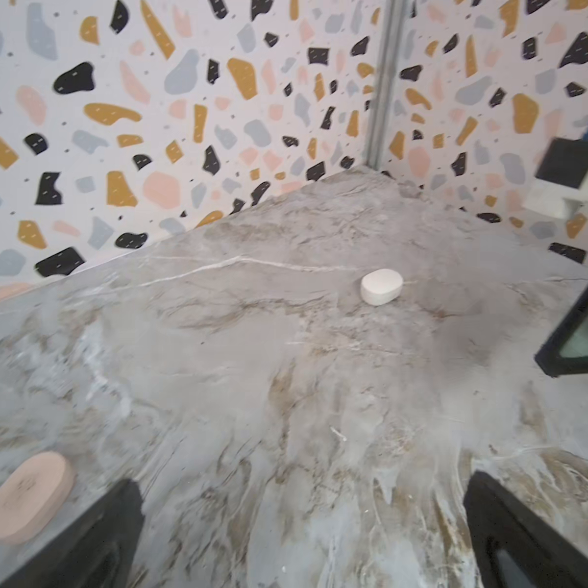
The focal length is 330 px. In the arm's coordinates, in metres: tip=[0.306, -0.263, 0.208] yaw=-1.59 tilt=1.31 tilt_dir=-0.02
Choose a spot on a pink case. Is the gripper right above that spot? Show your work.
Pink case: pixel (29, 496)
Spot straight below the gripper: below the picture
Offset right in the picture ~ -0.197 m
Offset up in the picture ~ 0.063 m
Picture right, in the arm's axes = (cos(yaw), sin(yaw)) = (cos(-1.59), sin(-1.59)) = (-0.019, -1.000)
Picture up, in the arm's axes = (-sin(yaw), cos(yaw)) = (1.000, -0.019)
Move = offset right * picture right + offset up * picture up = -0.197 * (-0.019, -1.000) + 0.063 * (1.000, -0.019) = (0.067, 0.196) m
Goal = tip + move = (0.306, -0.263) + (0.067, 0.196) = (0.373, -0.067) m
Distance to move = sqrt(0.067**2 + 0.196**2) = 0.207 m
Lined up (within 0.02 m)? 0.207 >= 0.02, so no
